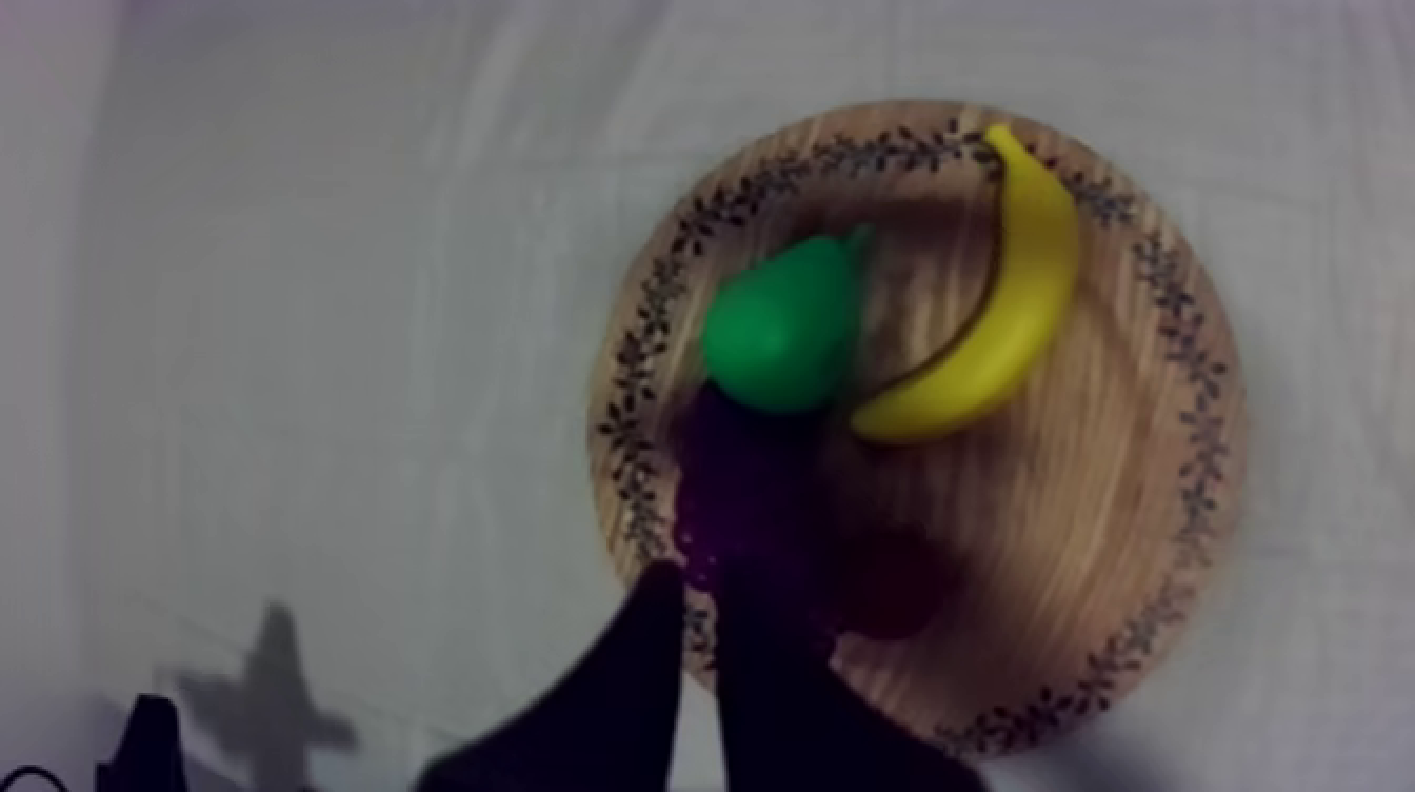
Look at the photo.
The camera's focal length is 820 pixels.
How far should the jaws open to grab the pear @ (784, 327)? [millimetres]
65 millimetres.
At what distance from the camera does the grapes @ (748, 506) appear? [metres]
0.338 metres.
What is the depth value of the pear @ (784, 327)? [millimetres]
336 millimetres.
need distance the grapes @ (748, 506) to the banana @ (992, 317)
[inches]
5.0 inches.
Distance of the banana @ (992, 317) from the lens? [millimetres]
322 millimetres.
